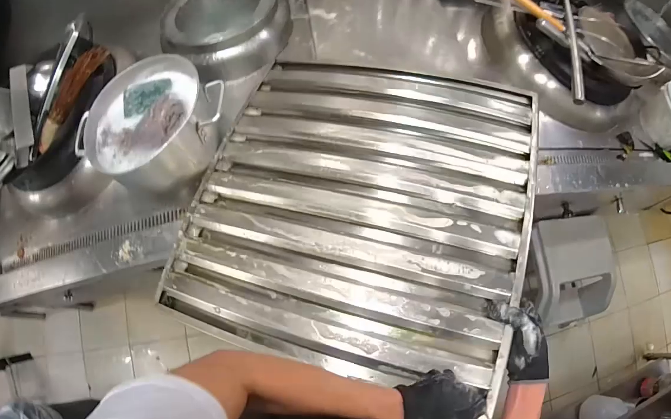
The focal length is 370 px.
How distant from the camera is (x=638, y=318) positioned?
4.619 feet

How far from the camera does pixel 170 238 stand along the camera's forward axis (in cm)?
73.3

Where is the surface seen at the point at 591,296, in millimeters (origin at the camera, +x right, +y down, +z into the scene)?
(989, 304, 1130)

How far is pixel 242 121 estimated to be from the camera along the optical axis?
82.2 cm

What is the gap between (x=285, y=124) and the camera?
77.0 centimetres

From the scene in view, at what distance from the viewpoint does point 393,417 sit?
16.18 inches

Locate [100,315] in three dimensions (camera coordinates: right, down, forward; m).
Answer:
(-1.188, 0.470, 1.486)

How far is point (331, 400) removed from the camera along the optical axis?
0.379 meters

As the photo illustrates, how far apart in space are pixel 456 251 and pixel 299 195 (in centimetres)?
29.7

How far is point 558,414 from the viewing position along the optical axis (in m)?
1.221

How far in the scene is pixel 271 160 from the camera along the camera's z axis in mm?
729

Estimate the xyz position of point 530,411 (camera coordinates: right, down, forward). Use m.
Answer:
(0.278, 0.282, 0.407)

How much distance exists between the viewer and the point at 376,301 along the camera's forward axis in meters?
0.547

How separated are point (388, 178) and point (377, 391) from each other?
1.221 ft

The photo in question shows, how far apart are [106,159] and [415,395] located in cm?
70.4
